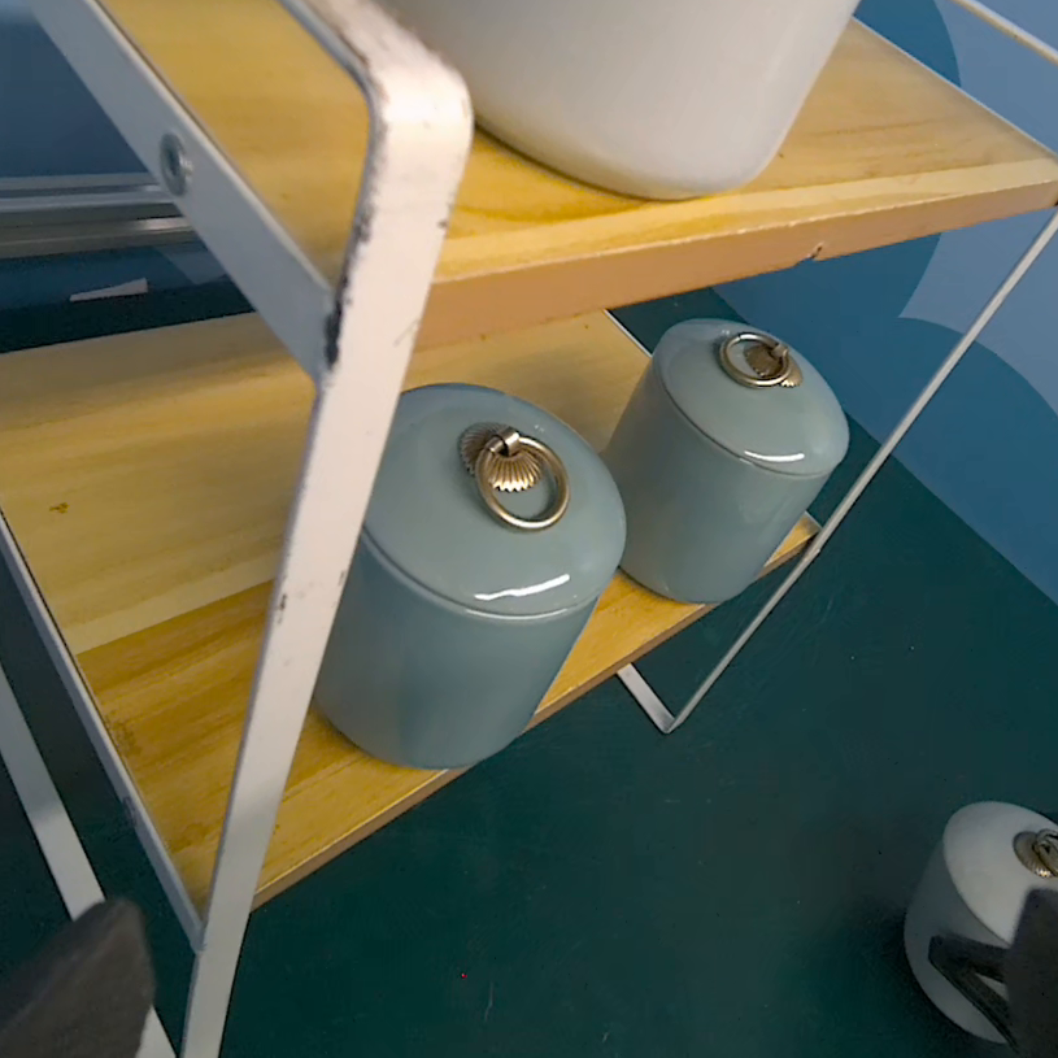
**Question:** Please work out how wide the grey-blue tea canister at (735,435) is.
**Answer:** about 0.069 m

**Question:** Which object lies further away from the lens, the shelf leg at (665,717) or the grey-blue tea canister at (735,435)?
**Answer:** the shelf leg

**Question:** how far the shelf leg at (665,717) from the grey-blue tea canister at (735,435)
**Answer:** about 0.254 m

